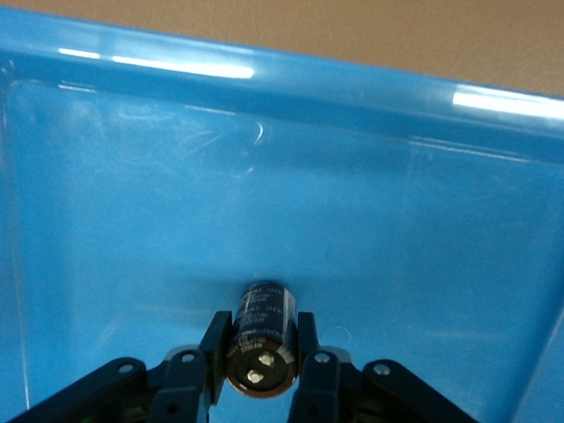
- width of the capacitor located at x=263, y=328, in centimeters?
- 2.7 centimeters.
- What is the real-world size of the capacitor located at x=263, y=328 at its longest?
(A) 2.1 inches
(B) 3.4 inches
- A
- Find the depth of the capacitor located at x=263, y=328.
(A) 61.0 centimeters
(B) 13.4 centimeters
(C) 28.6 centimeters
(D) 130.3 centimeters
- B
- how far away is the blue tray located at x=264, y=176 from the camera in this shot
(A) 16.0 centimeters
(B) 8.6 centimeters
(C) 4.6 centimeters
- A
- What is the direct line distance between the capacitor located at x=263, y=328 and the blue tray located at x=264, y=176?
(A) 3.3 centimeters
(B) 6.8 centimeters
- B
